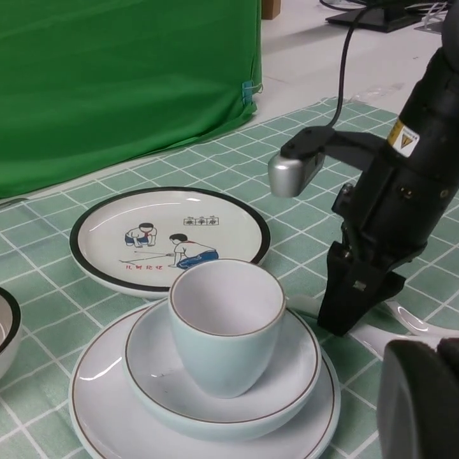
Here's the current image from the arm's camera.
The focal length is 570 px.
Looking at the picture, what's the actual width of the cup @ [227, 298]?
7 cm.
Say the depth of the cup @ [227, 298].
39 cm.
